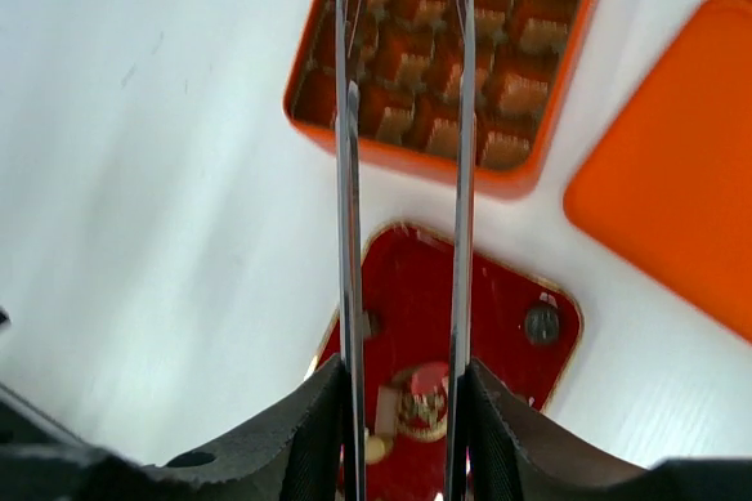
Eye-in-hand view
Which way should the camera pan to push the orange lid at (699, 186) out of the frame as quickly as possible: left or right? Answer in JSON.
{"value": "left"}
Suppose the orange box at (531, 37) gets bumped rightward in the photo. Does that move it toward the centre? Answer in JSON.
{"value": "no"}
